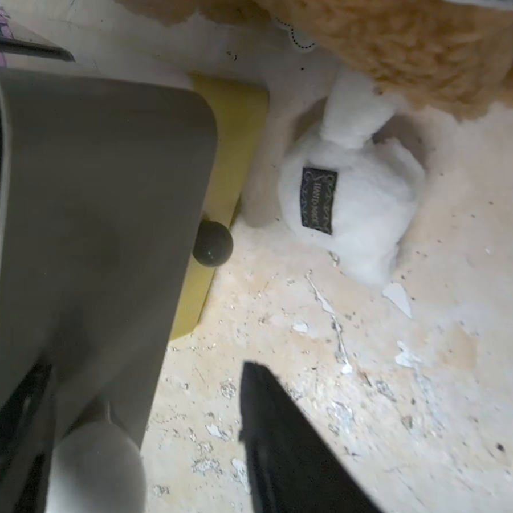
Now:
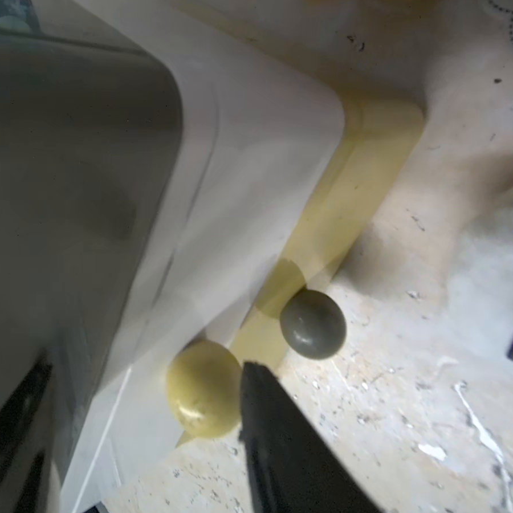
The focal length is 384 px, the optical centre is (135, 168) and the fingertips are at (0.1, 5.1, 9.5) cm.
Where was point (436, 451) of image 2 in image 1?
[302, 327]
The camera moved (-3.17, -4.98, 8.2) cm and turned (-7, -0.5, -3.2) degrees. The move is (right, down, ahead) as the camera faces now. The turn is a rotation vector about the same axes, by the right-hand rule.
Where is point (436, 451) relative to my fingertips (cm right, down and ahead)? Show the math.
Same point in image 1: (302, 327)
Lens distortion: small
Without the rotation = (302, 327) rotated by (7, 0.5, 3.2) degrees = (291, 284)
Disparity in y = 284 - 451 = -167 px
Pixels from centre = 284 - 168 = 116 px
Depth = (focal length · move down - pixels from centre · move ahead) / disparity = (384 · (-4.98) - 116 · 8.2) / (-167) = (-1912.32 - 951.2) / (-167) = -2863.52 / (-167) = 17.1 cm
Right of the camera ≈ 13.4 cm
Down from the camera ≈ 11.8 cm
Offset = (right, down, depth) - fingertips = (13.4, 11.8, 17.1) - (0.1, 5.1, 9.5) = (13.3, 6.7, 7.6) cm
Is that point where the fingertips would close? no
